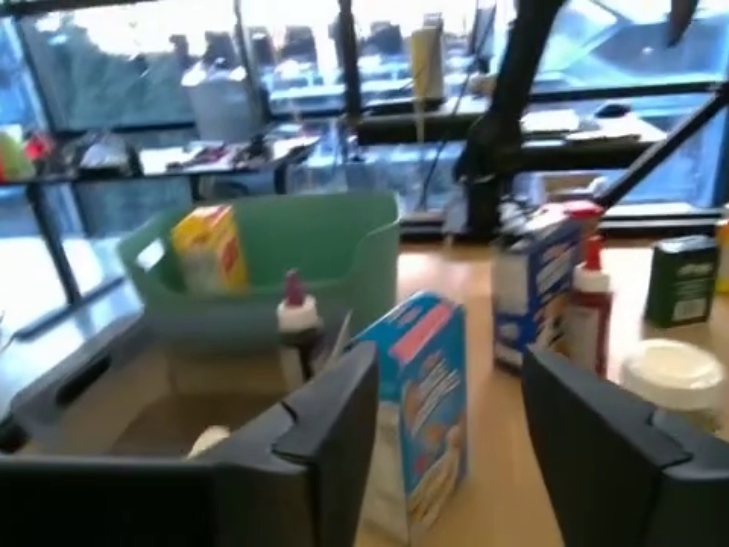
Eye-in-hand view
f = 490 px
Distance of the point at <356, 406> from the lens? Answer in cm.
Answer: 7.9 cm.
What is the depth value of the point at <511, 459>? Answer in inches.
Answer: 12.9 in.
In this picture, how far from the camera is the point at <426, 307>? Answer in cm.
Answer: 27.1 cm.
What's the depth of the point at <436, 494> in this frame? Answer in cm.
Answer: 28.5 cm.
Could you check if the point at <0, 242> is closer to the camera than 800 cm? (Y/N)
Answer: Y.
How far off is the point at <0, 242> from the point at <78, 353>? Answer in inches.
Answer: 158.8 in.
